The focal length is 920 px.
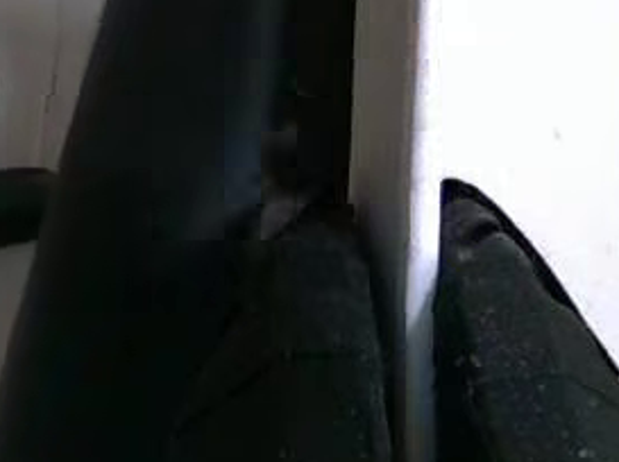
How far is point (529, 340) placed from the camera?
0.072m

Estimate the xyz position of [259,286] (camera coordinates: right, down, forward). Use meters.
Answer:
(-0.004, 0.004, 0.077)

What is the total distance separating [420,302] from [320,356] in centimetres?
1.3

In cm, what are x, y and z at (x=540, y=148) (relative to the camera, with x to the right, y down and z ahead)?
(3.5, -1.3, 13.9)

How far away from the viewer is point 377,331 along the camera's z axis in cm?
8.2

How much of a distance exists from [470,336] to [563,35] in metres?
0.091

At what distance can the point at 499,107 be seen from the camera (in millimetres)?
138

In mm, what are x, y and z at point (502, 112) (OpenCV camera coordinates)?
(29, -18, 137)

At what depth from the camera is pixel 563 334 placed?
0.074 meters

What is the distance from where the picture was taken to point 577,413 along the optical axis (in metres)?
0.068

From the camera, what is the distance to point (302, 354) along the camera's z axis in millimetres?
70

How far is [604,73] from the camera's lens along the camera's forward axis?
0.150 metres

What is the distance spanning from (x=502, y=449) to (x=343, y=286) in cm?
1.9

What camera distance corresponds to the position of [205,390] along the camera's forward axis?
0.235 feet

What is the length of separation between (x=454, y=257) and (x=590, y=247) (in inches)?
2.59

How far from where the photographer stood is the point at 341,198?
94mm
